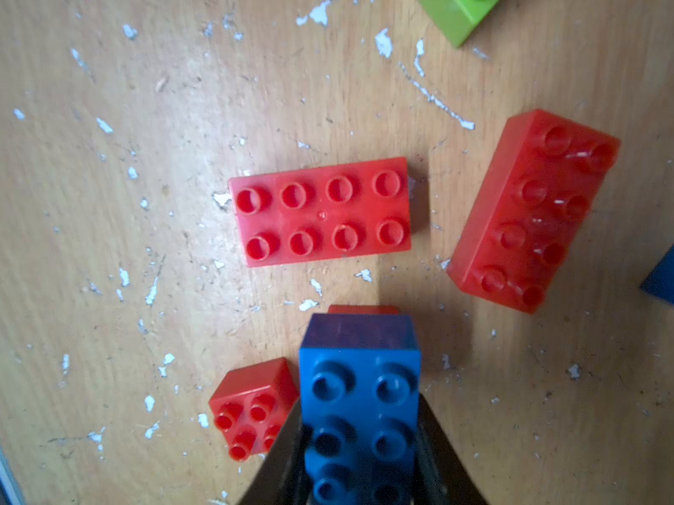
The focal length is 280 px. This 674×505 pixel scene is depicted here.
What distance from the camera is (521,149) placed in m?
0.091

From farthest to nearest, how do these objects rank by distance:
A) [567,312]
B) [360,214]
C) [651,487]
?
[651,487]
[567,312]
[360,214]

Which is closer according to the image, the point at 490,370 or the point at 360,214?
the point at 360,214

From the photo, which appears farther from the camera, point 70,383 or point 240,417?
point 70,383

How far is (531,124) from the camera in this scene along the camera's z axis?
3.50 inches

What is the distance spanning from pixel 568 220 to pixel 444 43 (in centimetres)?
7.3

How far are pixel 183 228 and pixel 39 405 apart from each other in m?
0.131

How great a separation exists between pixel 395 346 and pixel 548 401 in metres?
0.118

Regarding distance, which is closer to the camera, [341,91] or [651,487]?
[341,91]

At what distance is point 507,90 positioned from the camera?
4.04 inches

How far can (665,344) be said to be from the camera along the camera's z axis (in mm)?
123

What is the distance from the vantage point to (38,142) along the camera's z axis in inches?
4.86

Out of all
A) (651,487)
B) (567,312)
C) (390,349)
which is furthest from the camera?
(651,487)

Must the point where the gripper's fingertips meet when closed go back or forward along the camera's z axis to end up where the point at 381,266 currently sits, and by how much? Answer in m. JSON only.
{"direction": "forward", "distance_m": 0.029}

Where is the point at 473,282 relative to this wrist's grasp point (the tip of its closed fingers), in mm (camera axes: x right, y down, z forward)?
(46, -39, 8)

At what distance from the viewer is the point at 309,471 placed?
0.080 metres

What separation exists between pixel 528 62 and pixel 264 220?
11.0cm

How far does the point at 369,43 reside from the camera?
0.338ft

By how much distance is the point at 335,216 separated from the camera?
0.333 ft

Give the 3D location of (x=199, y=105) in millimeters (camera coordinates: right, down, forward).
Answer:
(-54, -54, 114)

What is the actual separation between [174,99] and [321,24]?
0.207 ft

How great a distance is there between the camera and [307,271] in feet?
0.420

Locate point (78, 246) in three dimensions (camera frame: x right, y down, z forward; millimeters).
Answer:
(-117, -3, 135)

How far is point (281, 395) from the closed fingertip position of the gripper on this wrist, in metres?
0.044

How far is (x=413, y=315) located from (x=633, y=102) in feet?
0.372

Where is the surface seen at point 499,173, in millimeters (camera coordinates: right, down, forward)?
(60, -27, 101)

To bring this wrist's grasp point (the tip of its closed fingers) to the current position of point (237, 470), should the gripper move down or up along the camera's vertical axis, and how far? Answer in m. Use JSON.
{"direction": "down", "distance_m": 0.064}
